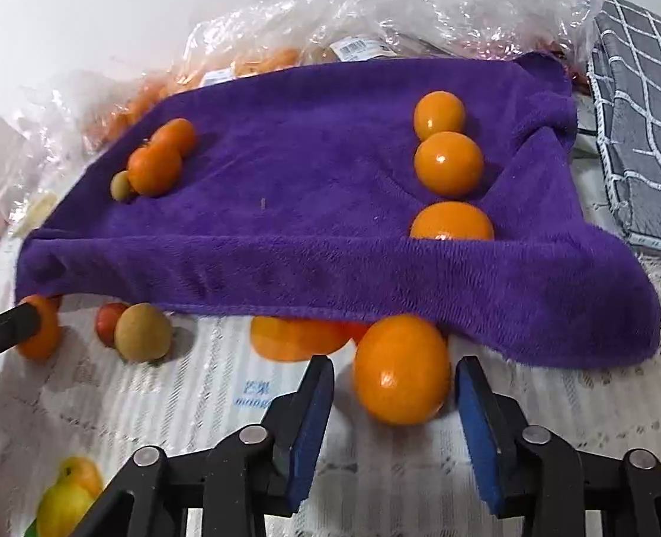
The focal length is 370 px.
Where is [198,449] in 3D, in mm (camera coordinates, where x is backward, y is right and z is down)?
(-124, -55, 69)

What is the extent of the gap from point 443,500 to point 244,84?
32.9 cm

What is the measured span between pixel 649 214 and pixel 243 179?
0.761 ft

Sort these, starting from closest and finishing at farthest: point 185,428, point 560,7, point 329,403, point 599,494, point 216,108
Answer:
point 599,494 → point 329,403 → point 185,428 → point 560,7 → point 216,108

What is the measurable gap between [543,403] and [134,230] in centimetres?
25.1

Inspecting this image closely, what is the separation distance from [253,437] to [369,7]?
36.8 cm

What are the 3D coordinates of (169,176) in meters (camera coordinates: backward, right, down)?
(-0.239, -0.118, -0.065)

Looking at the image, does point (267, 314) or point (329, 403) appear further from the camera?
point (267, 314)

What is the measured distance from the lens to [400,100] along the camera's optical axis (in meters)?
0.253

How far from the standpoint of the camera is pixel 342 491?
0.339 ft

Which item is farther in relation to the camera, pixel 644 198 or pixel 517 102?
pixel 517 102

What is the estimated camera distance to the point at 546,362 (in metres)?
0.110

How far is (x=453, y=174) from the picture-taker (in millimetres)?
162

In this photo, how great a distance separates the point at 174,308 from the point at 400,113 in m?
0.198

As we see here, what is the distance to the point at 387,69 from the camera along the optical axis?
0.829 ft

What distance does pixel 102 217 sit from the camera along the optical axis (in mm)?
249

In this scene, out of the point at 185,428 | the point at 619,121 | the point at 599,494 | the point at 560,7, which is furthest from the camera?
the point at 560,7

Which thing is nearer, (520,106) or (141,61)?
(520,106)

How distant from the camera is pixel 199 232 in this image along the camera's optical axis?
0.203 metres

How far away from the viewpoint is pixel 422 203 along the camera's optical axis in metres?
0.173

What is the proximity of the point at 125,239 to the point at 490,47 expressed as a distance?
31.1 centimetres

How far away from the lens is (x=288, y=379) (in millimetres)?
137

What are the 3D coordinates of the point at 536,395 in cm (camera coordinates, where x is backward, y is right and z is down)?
(-10.7, 7.0, 4.5)
